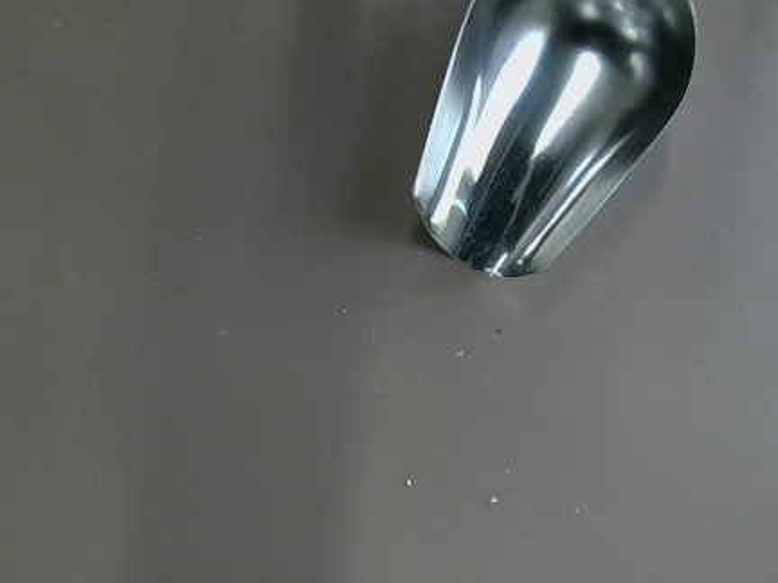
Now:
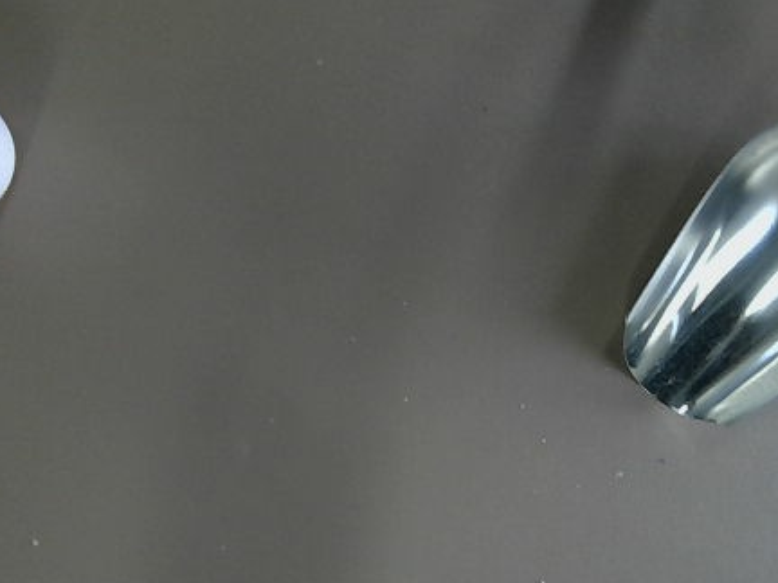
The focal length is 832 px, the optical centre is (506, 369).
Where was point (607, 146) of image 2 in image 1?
[365, 32]
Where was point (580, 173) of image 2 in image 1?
[345, 65]
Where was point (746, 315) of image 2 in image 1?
[535, 155]
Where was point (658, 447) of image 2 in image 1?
[492, 317]
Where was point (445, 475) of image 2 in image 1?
[284, 397]
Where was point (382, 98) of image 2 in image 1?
[128, 39]
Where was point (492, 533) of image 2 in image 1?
[345, 444]
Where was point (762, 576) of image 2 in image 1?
[631, 422]
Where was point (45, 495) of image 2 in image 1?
out of view
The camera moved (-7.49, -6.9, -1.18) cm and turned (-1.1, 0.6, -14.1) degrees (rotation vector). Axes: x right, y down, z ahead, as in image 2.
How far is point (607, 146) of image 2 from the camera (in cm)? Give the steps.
Same point in image 1: (365, 32)
Lens distortion: small
With the camera's turn undone = (365, 32) rotated by (1.1, -0.6, 14.1) degrees = (444, -13)
Parallax in x = 444 - 607 = -163 px
Pixels from centre = 444 - 506 = -62 px
Depth = (focal length × move right - pixels from centre × move ahead) / parallax = (832 × (-7.49) - (-62) × (-1.18)) / (-163) = (-6231.68 - 73.16) / (-163) = -6304.84 / (-163) = 38.7 cm
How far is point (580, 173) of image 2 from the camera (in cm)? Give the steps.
Same point in image 1: (345, 65)
Lens distortion: small
With the camera's turn undone = (345, 65) rotated by (1.1, -0.6, 14.1) degrees = (416, 15)
Parallax in x = 416 - 580 = -164 px
Pixels from centre = 416 - 506 = -90 px
Depth = (focal length × move right - pixels from centre × move ahead) / parallax = (832 × (-7.49) - (-90) × (-1.18)) / (-164) = (-6231.68 - 106.2) / (-164) = -6337.88 / (-164) = 38.6 cm
